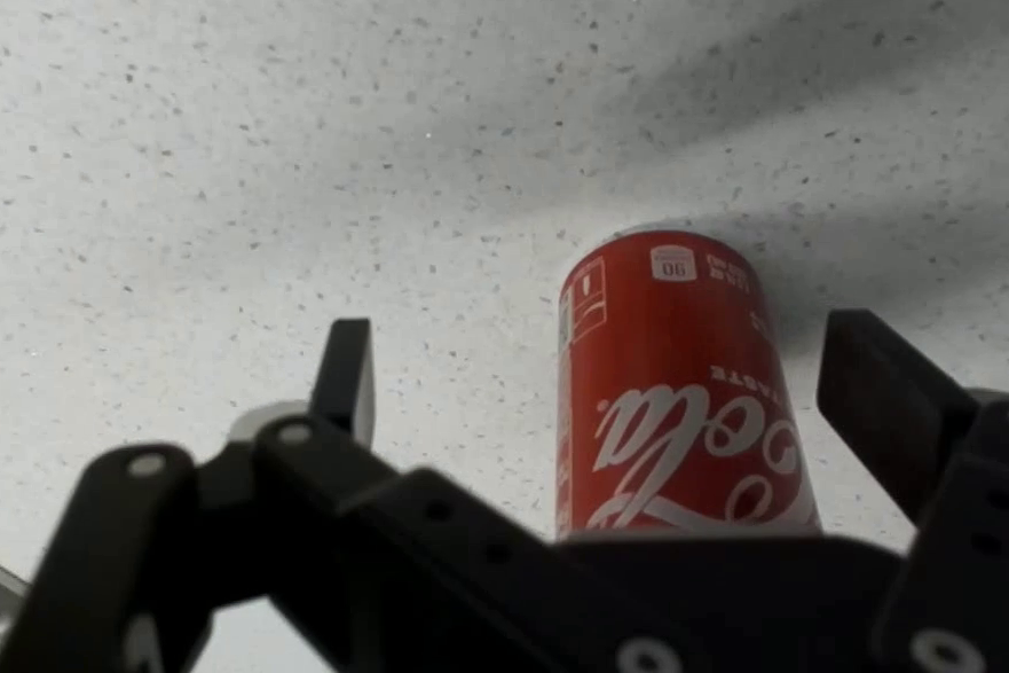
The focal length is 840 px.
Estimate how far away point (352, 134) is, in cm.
22.1
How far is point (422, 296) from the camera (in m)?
0.26
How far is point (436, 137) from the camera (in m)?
0.22
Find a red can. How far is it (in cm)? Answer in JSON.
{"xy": [678, 433], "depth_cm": 17.5}
